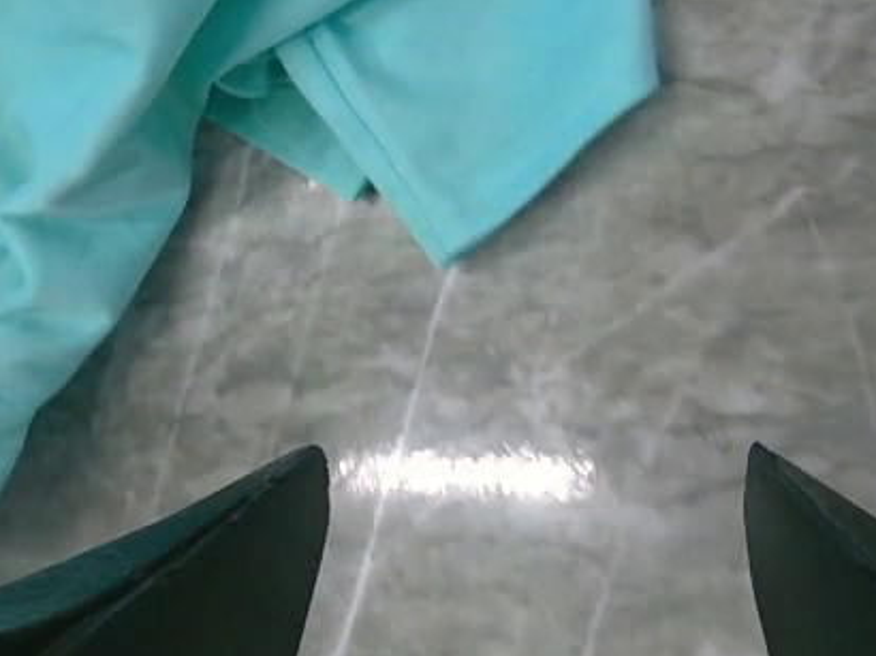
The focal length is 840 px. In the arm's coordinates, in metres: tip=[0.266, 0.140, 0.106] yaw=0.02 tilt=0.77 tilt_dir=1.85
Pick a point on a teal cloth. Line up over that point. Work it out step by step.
Teal cloth: at (424, 28)
Spot straight below the gripper: (630, 388)
Error right in the picture ≈ -0.055 m
Error up in the picture ≈ 0.099 m
Picture right, in the arm's axes = (cos(yaw), sin(yaw)) = (cos(0.02), sin(0.02)) = (1.000, 0.020)
Picture up, in the arm's axes = (-sin(yaw), cos(yaw)) = (-0.020, 1.000)
Move = error right * picture right + error up * picture up = -0.055 * (1.000, 0.020) + 0.099 * (-0.020, 1.000) = (-0.057, 0.098) m
Target = tip + move = (0.266, 0.140) + (-0.057, 0.098) = (0.209, 0.238) m
Distance to move = sqrt((-0.057)^2 + 0.098^2) = 0.113 m
Lined up to begin with (within 0.02 m)? 0.113 >= 0.02, so no
